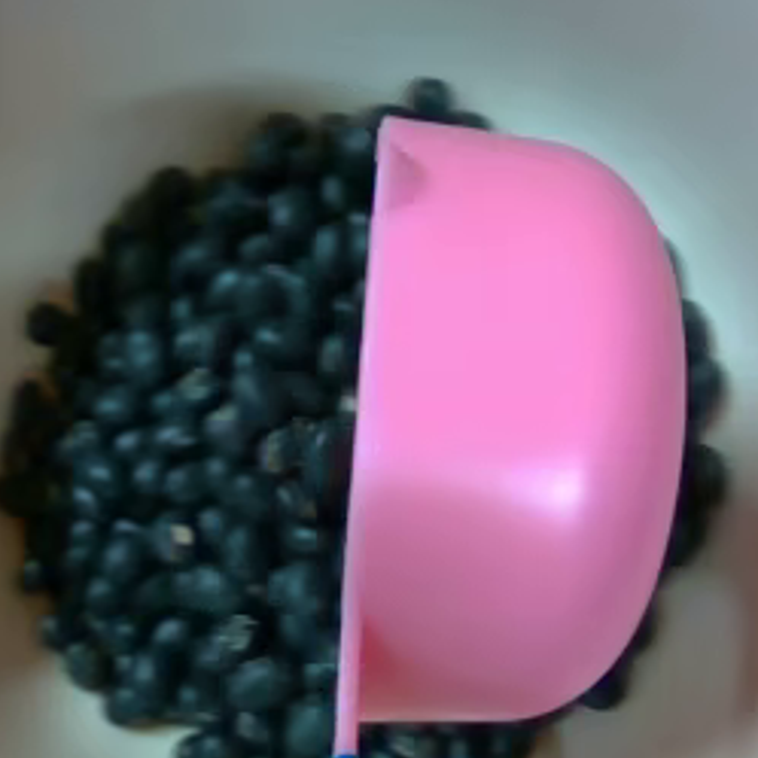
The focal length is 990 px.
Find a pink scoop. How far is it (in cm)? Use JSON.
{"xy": [519, 452], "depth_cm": 9.1}
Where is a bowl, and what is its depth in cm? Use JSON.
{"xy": [71, 59], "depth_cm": 16.0}
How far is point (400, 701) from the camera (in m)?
0.101
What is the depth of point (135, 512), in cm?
18.1
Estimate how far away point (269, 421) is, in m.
0.171
